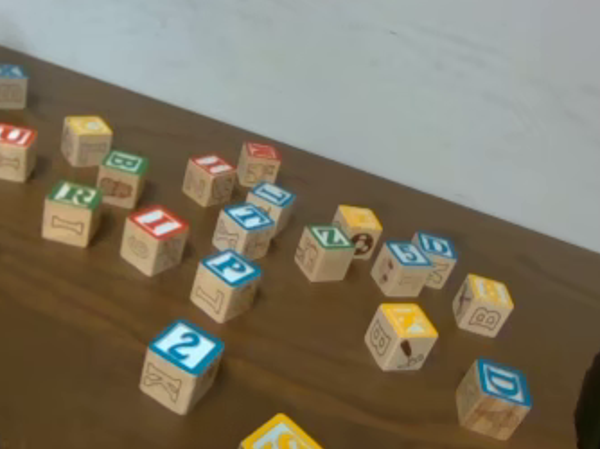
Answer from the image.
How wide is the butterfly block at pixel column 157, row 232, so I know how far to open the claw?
1.5 in
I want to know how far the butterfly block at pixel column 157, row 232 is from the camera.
14.4 in
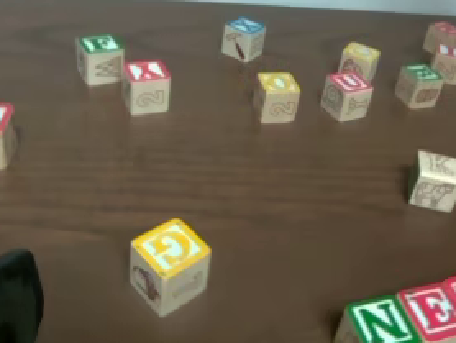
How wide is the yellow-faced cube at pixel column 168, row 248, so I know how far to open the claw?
1.6 in
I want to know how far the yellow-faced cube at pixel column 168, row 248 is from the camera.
10.6 in
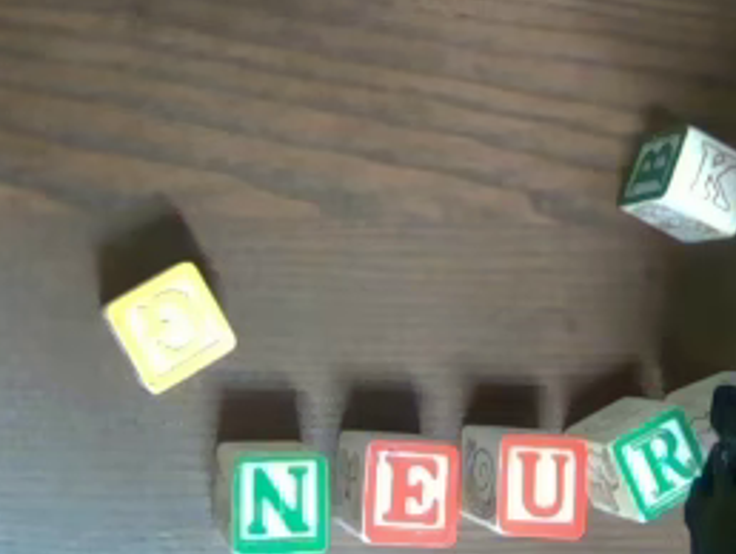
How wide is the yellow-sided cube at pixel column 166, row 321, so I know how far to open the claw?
1.2 in
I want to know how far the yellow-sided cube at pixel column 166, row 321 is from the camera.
11.0 in
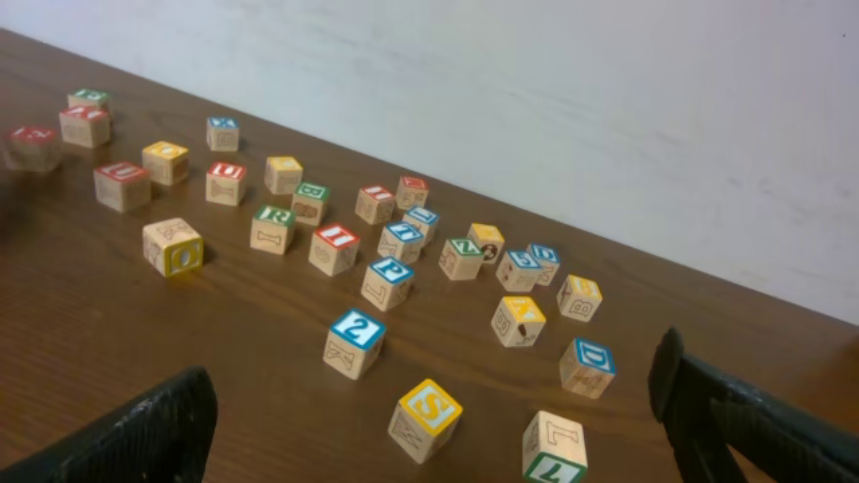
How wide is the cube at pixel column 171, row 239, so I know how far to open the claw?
1.7 in
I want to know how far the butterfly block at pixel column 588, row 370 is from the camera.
13.1 in
